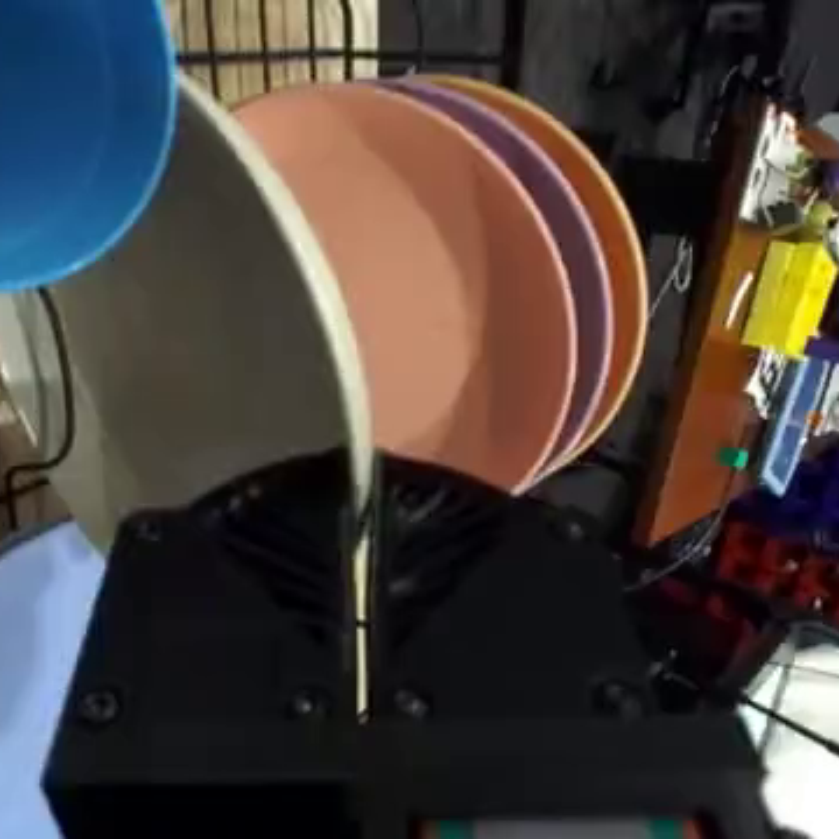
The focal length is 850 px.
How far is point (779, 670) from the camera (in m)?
2.190
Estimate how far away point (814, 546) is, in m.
3.970
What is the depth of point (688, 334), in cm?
127.9
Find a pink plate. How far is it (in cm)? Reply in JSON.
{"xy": [443, 278], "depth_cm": 31.3}
